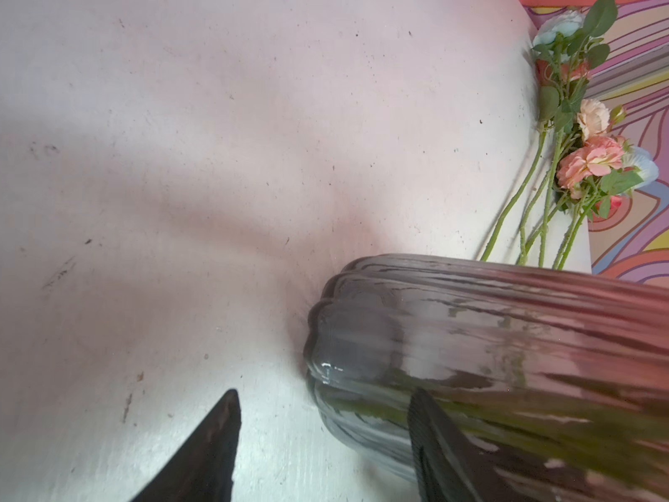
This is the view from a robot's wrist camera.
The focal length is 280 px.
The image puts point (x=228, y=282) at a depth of 138 millimeters.
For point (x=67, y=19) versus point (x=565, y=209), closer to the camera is point (x=67, y=19).
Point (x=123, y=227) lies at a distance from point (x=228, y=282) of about 49 millimeters.
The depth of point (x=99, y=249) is 108 millimeters.
